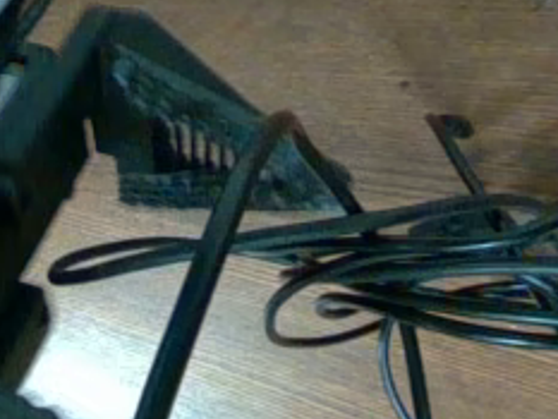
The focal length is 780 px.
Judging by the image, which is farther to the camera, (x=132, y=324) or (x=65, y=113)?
(x=132, y=324)

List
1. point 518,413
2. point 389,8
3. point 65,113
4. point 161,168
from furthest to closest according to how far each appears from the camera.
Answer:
point 389,8 → point 518,413 → point 161,168 → point 65,113

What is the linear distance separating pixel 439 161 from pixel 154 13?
15.3 cm

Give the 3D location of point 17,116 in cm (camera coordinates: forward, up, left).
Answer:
(19.2, 2.4, 6.7)

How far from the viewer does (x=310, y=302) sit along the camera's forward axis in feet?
1.107

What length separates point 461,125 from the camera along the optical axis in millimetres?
307

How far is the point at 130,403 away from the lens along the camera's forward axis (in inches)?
15.05

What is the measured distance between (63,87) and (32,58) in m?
0.013

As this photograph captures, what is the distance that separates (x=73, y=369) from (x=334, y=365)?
150mm

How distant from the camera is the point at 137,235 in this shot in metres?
0.378

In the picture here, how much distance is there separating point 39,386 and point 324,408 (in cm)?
17.0

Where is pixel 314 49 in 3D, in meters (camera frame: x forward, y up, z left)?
(0.335, 0.066, -0.013)

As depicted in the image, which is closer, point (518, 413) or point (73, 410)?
point (518, 413)

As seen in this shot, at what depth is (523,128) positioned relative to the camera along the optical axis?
0.978 feet

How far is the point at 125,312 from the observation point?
383 mm

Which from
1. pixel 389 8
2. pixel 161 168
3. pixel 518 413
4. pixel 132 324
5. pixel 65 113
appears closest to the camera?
pixel 65 113

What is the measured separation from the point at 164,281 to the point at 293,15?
13.5 centimetres

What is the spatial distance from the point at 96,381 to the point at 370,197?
17.4 cm

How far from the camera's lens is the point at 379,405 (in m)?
0.323

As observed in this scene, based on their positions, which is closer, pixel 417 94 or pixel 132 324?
pixel 417 94

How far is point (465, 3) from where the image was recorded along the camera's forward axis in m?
0.307

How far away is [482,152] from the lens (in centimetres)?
30.5

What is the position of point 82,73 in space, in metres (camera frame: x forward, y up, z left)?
(0.210, 0.038, 0.054)
